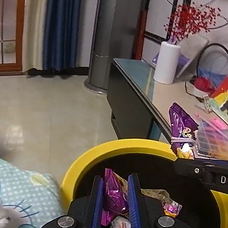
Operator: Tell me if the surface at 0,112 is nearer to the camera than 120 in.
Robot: yes
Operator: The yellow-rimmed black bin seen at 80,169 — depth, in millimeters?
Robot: 303 mm
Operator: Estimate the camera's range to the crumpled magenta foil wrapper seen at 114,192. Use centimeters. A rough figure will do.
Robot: 11 cm
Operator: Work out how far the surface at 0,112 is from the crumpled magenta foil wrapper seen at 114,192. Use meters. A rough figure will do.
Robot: 1.46 m
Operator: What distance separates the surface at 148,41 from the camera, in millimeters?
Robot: 1683 mm
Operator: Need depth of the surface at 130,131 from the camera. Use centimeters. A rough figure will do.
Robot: 94 cm
